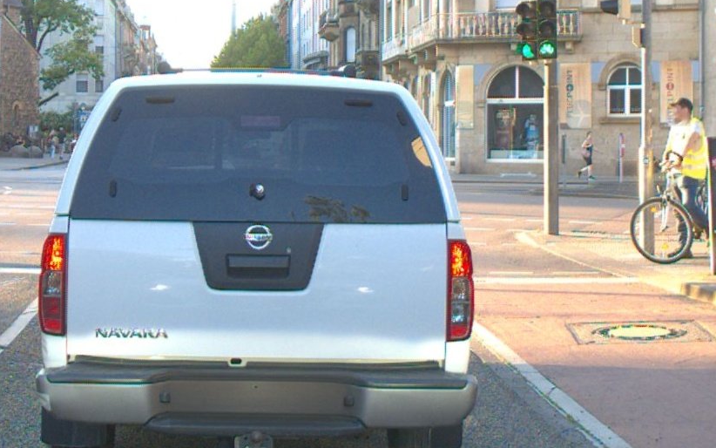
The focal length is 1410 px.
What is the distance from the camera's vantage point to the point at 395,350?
551 centimetres

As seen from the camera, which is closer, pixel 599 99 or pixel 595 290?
pixel 595 290

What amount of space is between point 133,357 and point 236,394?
422 millimetres

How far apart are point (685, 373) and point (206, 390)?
444cm

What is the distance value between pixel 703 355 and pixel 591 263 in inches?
241

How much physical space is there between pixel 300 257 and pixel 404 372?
59cm

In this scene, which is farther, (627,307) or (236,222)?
(627,307)

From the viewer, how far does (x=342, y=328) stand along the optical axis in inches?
217

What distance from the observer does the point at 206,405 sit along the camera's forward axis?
5.47m

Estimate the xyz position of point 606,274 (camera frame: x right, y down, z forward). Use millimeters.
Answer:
(2493, 472, 14354)

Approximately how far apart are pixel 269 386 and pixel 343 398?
0.95 ft

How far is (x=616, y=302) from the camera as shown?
40.1 feet

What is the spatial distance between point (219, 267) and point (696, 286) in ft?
26.1

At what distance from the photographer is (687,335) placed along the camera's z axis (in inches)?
412

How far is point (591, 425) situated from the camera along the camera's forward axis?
766cm

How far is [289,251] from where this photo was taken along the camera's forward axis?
5.48m

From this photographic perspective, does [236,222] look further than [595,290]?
No

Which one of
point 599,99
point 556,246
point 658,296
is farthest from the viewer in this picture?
point 599,99

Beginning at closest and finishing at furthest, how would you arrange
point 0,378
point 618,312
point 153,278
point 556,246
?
1. point 153,278
2. point 0,378
3. point 618,312
4. point 556,246

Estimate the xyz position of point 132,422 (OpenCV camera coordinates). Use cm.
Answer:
(-86, 72, 540)

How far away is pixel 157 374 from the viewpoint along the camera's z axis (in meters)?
5.45

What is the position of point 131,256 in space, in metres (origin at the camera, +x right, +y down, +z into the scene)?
(-0.88, 0.12, 5.45)

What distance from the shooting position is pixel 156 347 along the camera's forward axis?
5.45m
